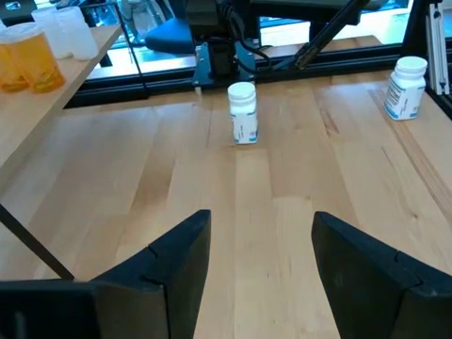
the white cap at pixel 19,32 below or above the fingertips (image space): Above.
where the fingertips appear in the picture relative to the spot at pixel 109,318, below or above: Above.
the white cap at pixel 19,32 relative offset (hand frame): 24.3 centimeters left; 8.6 centimeters up; 25.6 centimeters forward.
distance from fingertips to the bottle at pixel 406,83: 42.8 centimeters.
